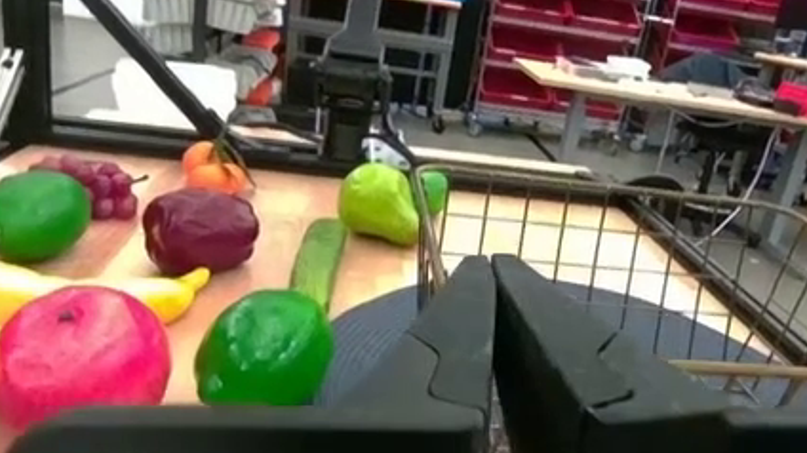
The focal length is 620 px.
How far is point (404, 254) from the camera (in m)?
0.574
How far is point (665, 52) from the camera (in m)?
4.520
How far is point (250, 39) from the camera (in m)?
2.991
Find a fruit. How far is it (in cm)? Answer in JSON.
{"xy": [78, 356], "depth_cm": 27.3}
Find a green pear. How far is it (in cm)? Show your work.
Pixel: (379, 216)
Opposite edges: (378, 164), (378, 236)
Size in pixels = 236 - 164 = 72 px
True size ≈ 6.8 cm
Depth = focal length * true size / size in pixels = 620 * 6.8 / 72 = 58.6 cm
